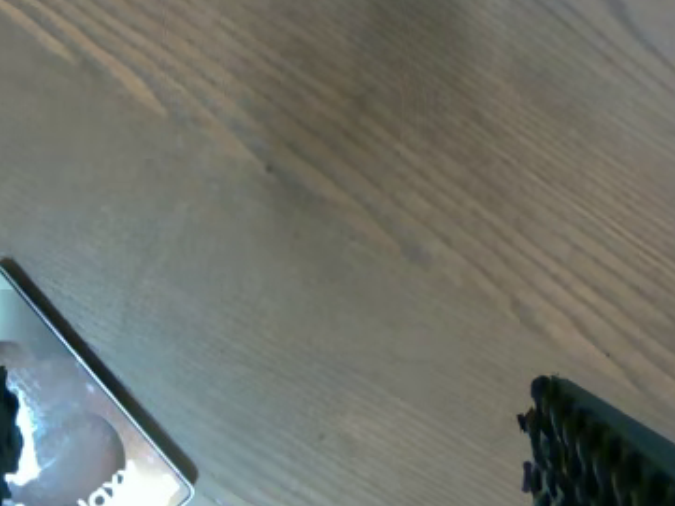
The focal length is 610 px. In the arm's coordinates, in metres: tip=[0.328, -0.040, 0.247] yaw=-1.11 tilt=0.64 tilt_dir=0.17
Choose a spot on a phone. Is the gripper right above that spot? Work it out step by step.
Phone: pixel (96, 482)
Spot straight below the gripper: (188, 322)
Offset right in the picture ≈ -0.046 m
Offset up in the picture ≈ -0.083 m
Picture right, in the arm's axes = (cos(yaw), sin(yaw)) = (cos(-1.11), sin(-1.11)) = (0.445, -0.896)
Picture up, in the arm's axes = (-sin(yaw), cos(yaw)) = (0.896, 0.445)
Move = offset right × picture right + offset up × picture up = -0.046 × (0.445, -0.896) + (-0.083) × (0.896, 0.445) = (-0.095, 0.004) m
Goal = tip + move = (0.328, -0.040) + (-0.095, 0.004) = (0.233, -0.036) m
Distance to move = √((-0.095)² + 0.004²) = 0.095 m
Lined up (within 0.02 m)? 0.095 ≥ 0.02, so no
